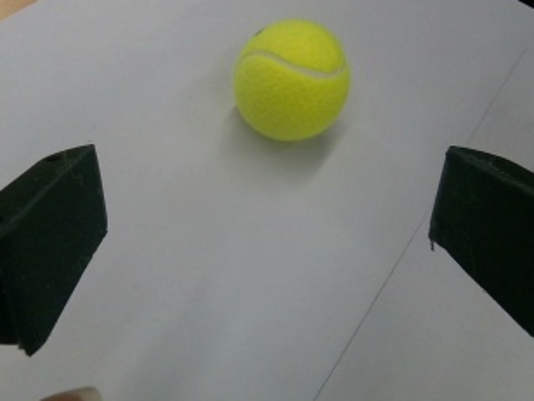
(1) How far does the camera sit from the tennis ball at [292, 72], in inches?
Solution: approximately 7.4in
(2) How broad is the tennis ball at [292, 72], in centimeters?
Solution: approximately 6.1cm
